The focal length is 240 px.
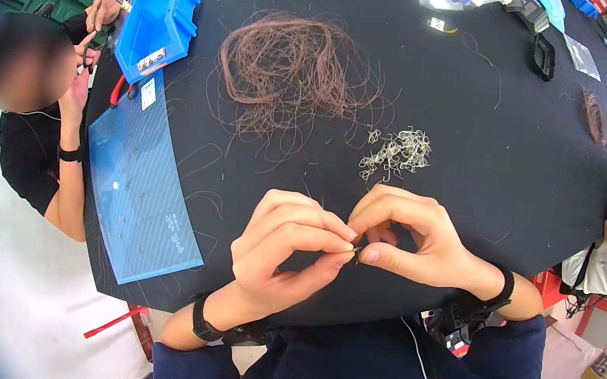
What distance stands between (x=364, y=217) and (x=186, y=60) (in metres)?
0.341

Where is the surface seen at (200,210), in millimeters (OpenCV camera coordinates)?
(-134, 27, 288)

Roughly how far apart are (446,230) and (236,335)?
0.832 feet

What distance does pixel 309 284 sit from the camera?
15.7 cm

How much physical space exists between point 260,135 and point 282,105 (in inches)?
1.79

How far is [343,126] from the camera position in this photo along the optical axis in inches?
10.40

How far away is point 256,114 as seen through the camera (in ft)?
0.911

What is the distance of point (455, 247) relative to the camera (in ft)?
0.502

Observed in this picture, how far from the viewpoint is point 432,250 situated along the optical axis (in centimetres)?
15.3

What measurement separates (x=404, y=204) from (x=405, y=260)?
4.1cm

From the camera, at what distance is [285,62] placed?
27.2cm

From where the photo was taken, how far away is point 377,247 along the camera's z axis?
15.4 cm

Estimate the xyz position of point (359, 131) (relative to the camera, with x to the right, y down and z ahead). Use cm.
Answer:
(6.4, -6.6, 26.2)

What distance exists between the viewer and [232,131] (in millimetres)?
283

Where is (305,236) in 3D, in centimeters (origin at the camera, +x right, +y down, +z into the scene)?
(0.1, 2.7, 13.8)

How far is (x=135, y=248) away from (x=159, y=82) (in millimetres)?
268

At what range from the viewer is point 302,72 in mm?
270
